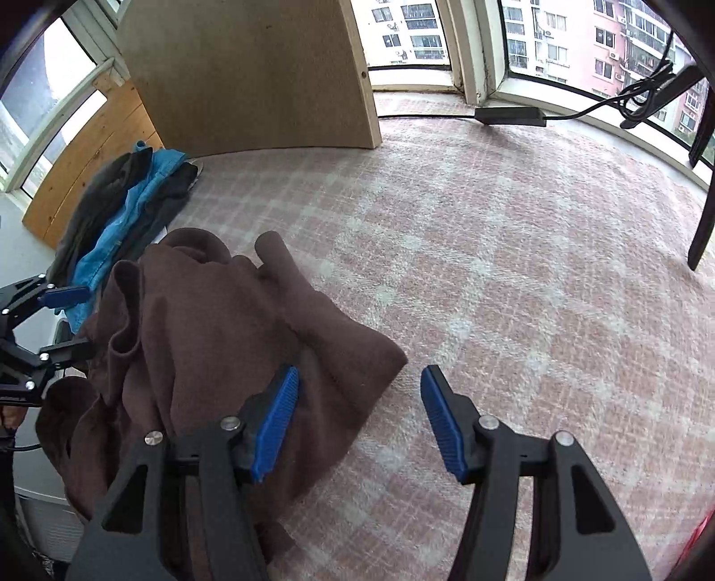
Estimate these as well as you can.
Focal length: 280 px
Of pixel <557, 166> and pixel <563, 250>, the more distant from the viewpoint is pixel <557, 166>.
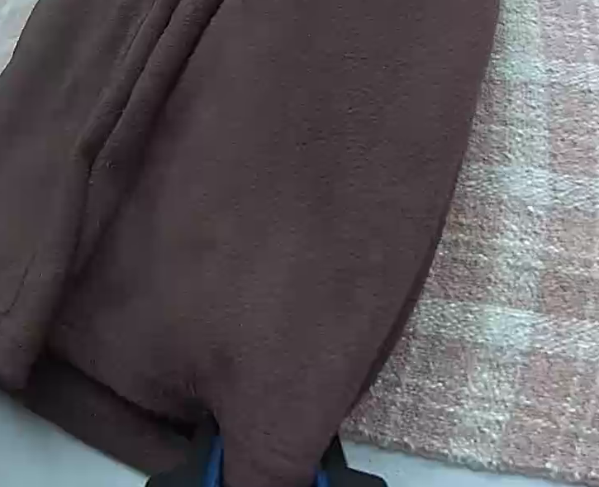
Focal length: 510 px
Of pixel <396, 77> and pixel <83, 279>, the more distant from the viewpoint is pixel <83, 279>.
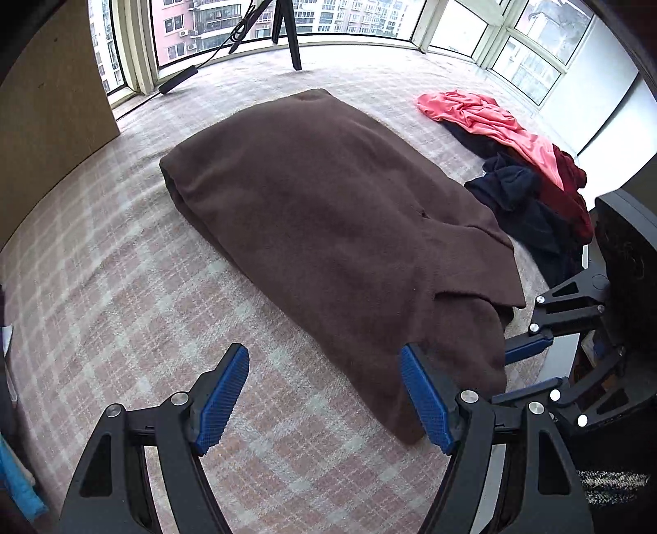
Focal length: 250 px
Of pixel <467, 137> and pixel <214, 420>, the more distant from the viewpoint is pixel <467, 137>.
